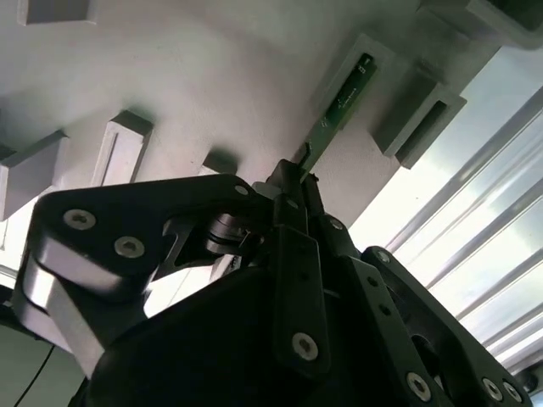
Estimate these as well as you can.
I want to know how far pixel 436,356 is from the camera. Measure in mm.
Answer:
approx. 95 mm
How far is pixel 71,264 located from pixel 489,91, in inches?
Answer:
approx. 7.1 in
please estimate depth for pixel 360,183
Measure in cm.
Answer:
approx. 17.7 cm
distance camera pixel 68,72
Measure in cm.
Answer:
approx. 15.6 cm
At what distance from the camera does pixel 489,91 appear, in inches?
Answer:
approx. 6.2 in
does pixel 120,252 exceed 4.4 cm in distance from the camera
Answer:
yes
